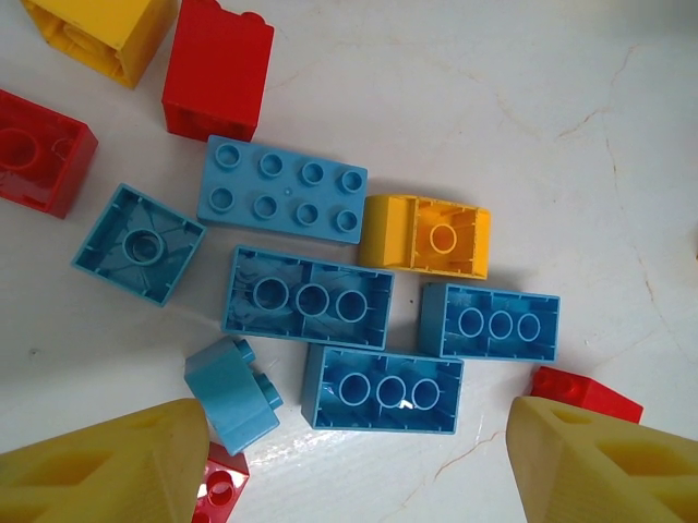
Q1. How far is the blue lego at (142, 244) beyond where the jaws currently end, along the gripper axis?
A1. Roughly 6.8 cm

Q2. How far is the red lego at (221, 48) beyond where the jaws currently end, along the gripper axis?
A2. Roughly 9.4 cm

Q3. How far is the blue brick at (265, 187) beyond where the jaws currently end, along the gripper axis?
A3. Roughly 8.9 cm

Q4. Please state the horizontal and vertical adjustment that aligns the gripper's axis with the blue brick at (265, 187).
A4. 3.4 cm left, 2.7 cm up

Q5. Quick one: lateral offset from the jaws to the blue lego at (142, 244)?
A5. 7.5 cm left

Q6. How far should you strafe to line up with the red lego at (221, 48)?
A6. 4.6 cm left

